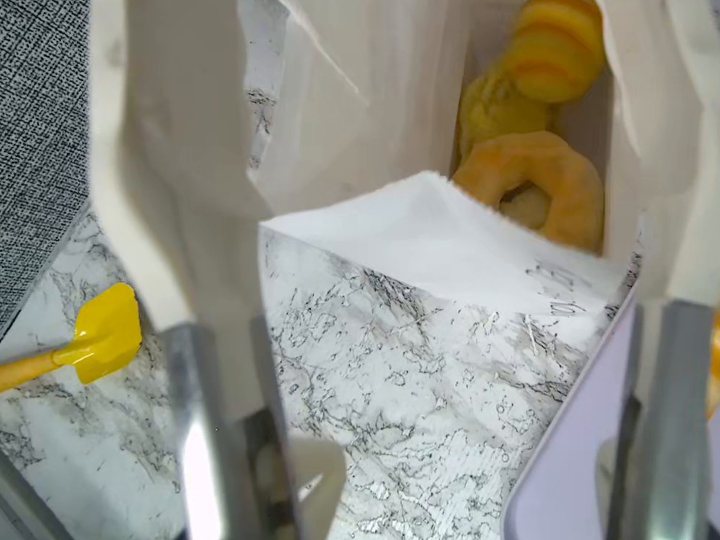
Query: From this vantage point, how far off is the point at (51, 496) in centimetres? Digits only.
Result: 52.4
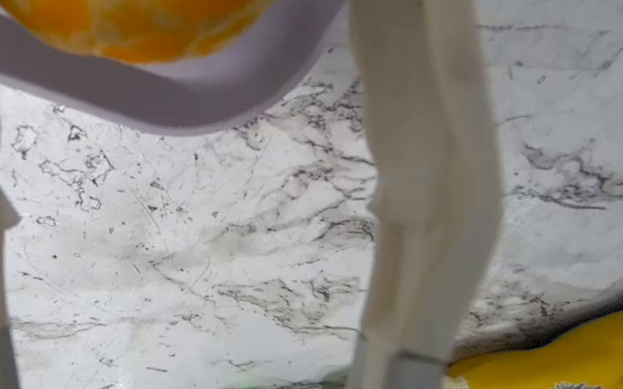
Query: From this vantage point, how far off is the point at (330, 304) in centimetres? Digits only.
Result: 22.9
